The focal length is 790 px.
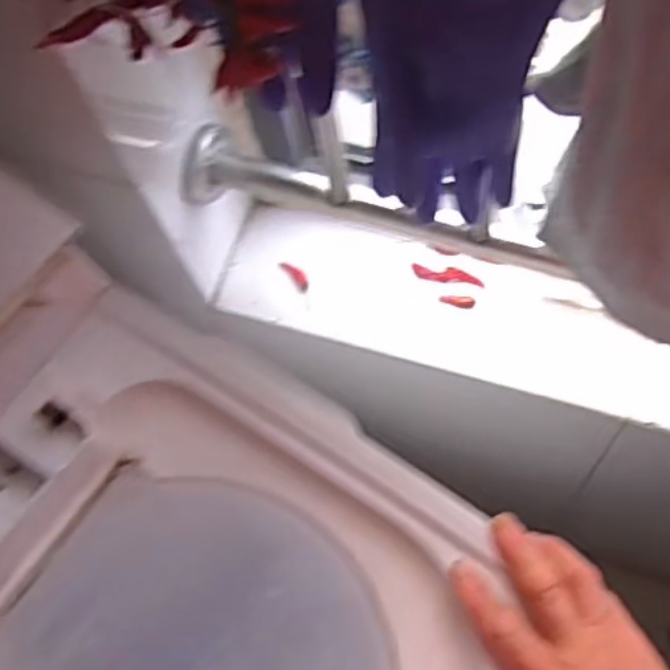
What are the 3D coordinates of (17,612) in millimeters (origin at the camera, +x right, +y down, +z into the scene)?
(-176, 157, 481)

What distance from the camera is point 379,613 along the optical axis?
0.46 metres

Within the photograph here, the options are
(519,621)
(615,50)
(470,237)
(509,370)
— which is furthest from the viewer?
(509,370)

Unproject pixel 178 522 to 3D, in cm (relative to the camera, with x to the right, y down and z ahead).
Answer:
(-8.9, 10.9, 48.2)

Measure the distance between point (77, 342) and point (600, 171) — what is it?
1.089ft

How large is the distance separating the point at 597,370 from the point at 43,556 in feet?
1.59

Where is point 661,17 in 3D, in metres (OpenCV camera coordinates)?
(0.150, -0.146, 0.344)

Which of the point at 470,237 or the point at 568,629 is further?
the point at 470,237

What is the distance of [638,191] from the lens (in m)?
0.44

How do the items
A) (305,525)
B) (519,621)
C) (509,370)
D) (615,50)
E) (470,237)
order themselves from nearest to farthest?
(615,50) < (519,621) < (305,525) < (470,237) < (509,370)

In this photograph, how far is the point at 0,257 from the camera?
47.3 centimetres

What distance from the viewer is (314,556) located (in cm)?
46.8

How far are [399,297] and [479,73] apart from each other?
36.3 centimetres

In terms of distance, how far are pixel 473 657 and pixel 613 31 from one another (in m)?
0.34

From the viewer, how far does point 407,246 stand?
79.7cm

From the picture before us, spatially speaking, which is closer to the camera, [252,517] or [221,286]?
[252,517]

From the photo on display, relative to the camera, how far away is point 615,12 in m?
0.36

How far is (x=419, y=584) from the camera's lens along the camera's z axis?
1.484 ft

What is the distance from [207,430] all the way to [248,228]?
36.6 centimetres

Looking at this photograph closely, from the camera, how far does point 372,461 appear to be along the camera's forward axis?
47.5 cm

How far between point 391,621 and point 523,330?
0.37 metres

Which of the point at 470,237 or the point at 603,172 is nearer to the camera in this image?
the point at 603,172

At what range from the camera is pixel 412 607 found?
17.74 inches
